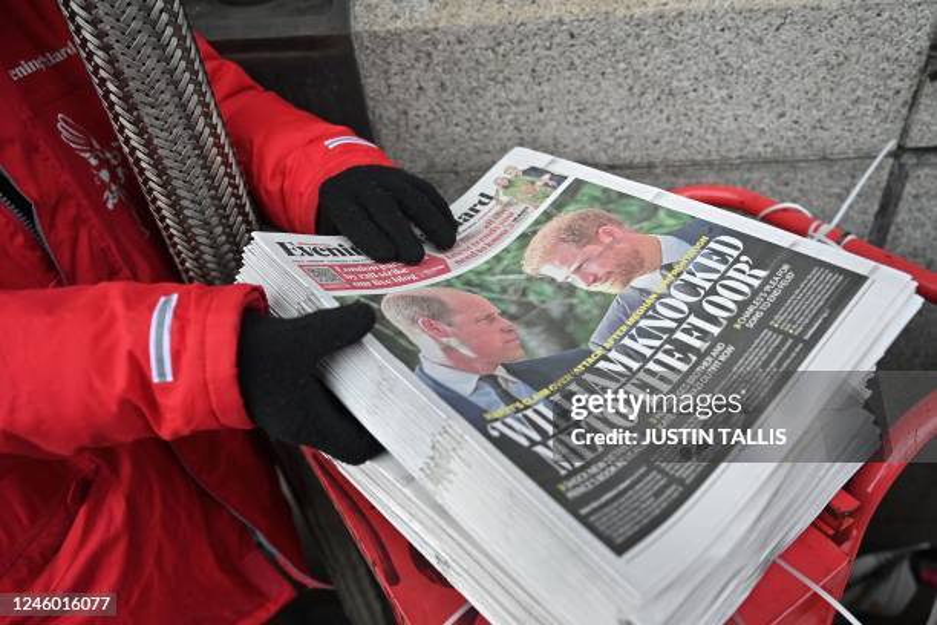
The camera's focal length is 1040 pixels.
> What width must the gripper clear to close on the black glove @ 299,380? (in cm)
Just about 9.8 centimeters.
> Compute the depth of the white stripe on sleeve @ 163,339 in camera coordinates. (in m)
About 0.674 meters from the camera.
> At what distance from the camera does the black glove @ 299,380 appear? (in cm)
About 67.5 centimeters.
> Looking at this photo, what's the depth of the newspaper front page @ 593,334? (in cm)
The depth is 71.1 centimeters.
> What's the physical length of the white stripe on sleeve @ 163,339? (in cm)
close to 5.6 centimeters
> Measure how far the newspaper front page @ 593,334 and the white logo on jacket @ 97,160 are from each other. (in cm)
It comes to 42.5 centimeters.
